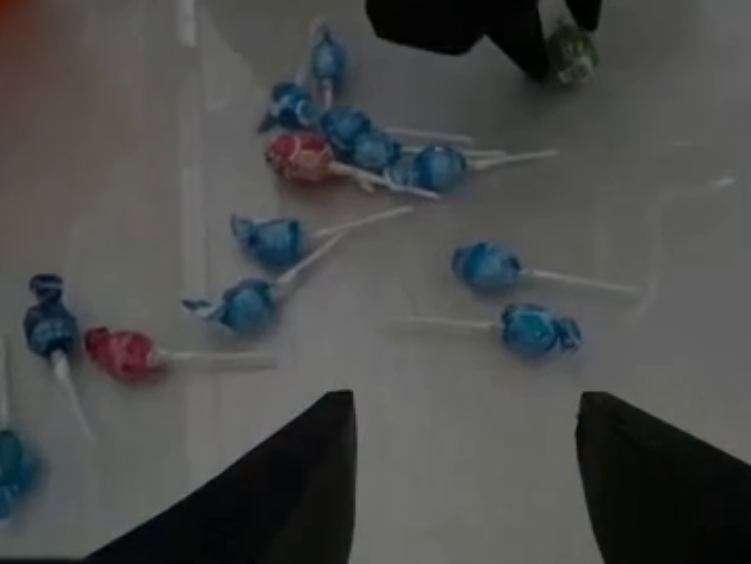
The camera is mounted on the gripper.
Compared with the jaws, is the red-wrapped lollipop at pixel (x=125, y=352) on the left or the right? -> left
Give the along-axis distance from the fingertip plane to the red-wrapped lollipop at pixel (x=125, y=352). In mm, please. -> ~170 millimeters
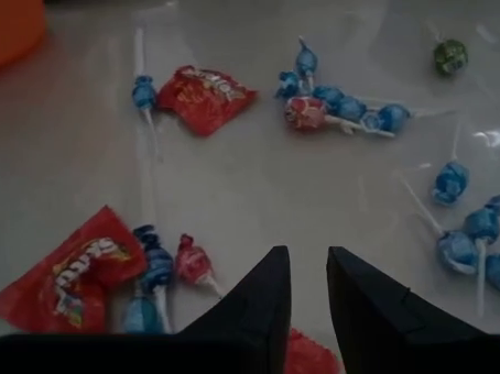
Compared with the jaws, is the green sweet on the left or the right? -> right
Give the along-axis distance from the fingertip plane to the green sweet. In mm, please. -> ~251 millimeters
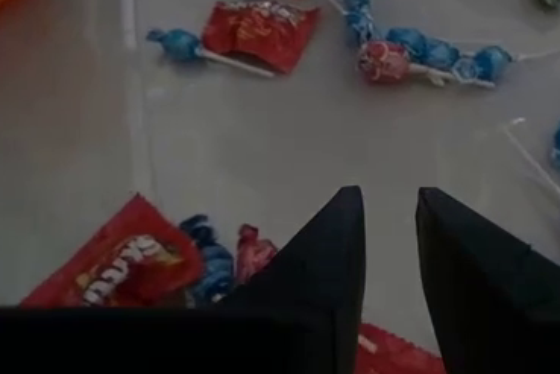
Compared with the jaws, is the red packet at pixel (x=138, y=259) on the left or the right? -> left
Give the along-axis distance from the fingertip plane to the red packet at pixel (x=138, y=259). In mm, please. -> ~79 millimeters
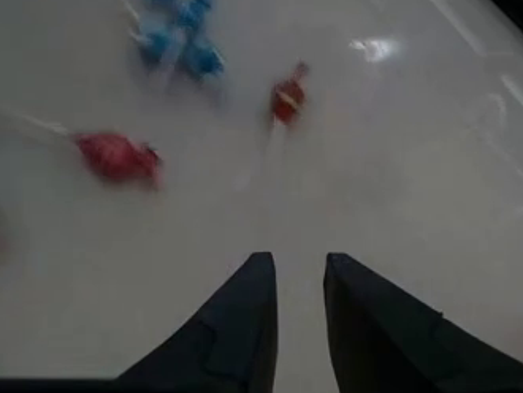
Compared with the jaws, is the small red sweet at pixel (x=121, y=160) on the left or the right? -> left
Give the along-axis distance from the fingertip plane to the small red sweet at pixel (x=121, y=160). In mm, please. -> ~134 millimeters
